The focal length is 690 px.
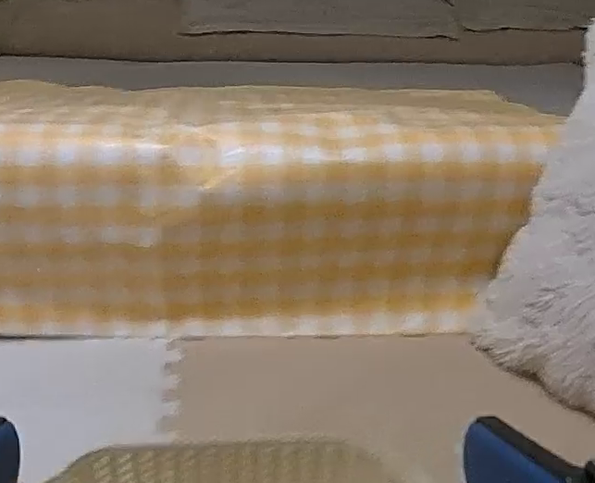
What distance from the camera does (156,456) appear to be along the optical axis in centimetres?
38.5

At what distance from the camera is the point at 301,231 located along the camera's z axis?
2.228ft

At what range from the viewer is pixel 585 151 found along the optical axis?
60.6cm

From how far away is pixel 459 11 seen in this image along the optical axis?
1.825 metres

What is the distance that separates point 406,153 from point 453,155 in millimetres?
49

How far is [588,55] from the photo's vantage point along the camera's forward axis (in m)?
0.660

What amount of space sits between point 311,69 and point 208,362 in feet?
3.752

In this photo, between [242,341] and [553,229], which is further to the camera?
[242,341]

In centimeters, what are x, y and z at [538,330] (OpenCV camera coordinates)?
(22.8, 8.3, 62.0)

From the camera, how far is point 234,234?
0.671 m

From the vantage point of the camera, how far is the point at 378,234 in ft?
2.273

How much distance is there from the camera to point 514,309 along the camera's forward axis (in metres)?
0.659

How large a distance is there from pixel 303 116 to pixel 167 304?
0.241 metres

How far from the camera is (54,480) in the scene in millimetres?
349

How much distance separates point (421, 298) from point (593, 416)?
0.236 metres

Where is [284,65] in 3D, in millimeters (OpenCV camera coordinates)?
(-29, -443, 1696)

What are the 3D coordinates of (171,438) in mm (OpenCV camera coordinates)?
(-104, 164, 551)

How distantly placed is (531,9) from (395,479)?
177.9 centimetres

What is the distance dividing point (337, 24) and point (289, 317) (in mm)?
1185

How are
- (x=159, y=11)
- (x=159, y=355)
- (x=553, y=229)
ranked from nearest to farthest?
(x=553, y=229), (x=159, y=355), (x=159, y=11)

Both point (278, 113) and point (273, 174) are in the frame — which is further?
point (278, 113)

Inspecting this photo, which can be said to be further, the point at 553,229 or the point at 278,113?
the point at 278,113

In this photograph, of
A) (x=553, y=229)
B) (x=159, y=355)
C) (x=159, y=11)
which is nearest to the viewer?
(x=553, y=229)
